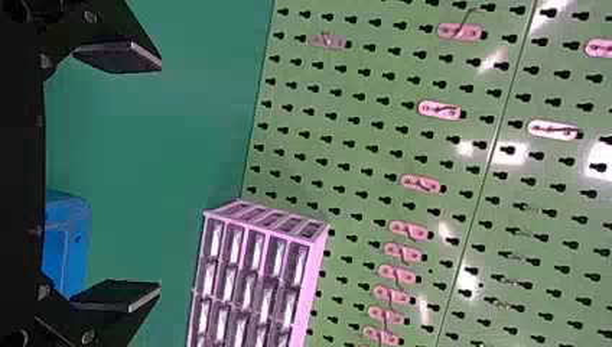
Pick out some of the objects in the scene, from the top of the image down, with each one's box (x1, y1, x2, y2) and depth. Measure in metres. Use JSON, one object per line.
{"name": "green metal pegboard", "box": [244, 0, 531, 347], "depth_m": 0.645}
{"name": "green metal pegboard", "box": [439, 1, 612, 347], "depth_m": 0.616}
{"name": "pink pegboard hook", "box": [437, 23, 484, 42], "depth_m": 0.597}
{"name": "pink pegboard hook", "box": [310, 32, 346, 51], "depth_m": 0.650}
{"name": "pink pegboard hook", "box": [417, 100, 462, 121], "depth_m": 0.618}
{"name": "pink pegboard hook", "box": [527, 120, 580, 142], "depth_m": 0.569}
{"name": "pink pegboard hook", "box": [400, 174, 442, 194], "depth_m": 0.636}
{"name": "blue plastic box", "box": [42, 191, 92, 298], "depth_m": 0.215}
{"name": "pink drawer cabinet", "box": [186, 200, 329, 347], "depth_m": 0.570}
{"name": "pink pegboard hook", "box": [390, 221, 429, 241], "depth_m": 0.646}
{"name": "pink pegboard hook", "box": [384, 243, 423, 265], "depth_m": 0.654}
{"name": "pink pegboard hook", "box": [378, 265, 419, 285], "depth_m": 0.663}
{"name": "pink pegboard hook", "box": [372, 285, 414, 305], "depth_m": 0.677}
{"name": "pink pegboard hook", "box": [368, 307, 404, 324], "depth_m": 0.683}

